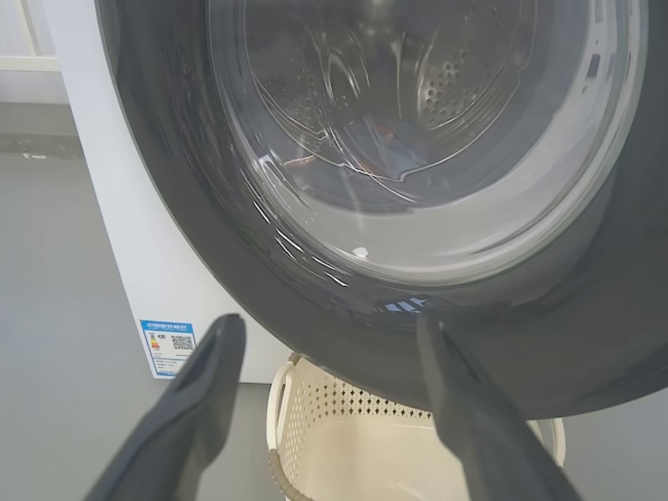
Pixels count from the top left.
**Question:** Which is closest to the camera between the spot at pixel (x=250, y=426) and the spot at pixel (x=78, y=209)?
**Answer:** The spot at pixel (x=250, y=426)

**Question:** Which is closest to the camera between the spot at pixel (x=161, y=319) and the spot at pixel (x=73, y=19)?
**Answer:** The spot at pixel (x=73, y=19)

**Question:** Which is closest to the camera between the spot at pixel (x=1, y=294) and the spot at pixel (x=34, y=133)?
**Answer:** The spot at pixel (x=1, y=294)

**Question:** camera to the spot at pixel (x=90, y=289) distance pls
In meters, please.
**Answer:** About 0.764 m

